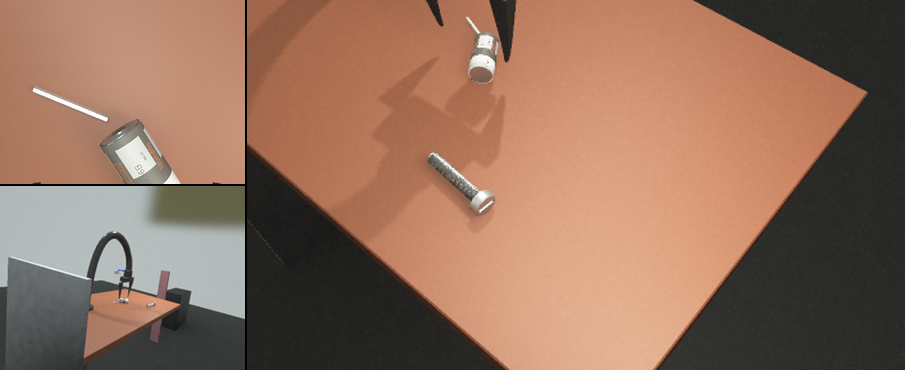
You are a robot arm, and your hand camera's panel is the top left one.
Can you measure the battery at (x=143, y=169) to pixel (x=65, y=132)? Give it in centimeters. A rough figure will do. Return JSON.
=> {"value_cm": 7}
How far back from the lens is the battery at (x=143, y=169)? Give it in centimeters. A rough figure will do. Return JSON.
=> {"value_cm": 17}
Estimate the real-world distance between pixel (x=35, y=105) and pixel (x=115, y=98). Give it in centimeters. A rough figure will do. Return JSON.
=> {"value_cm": 6}
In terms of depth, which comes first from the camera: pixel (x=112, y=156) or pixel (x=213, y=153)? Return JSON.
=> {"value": "pixel (x=112, y=156)"}
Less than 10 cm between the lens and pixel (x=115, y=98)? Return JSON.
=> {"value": false}
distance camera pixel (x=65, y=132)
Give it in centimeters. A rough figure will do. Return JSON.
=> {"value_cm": 20}
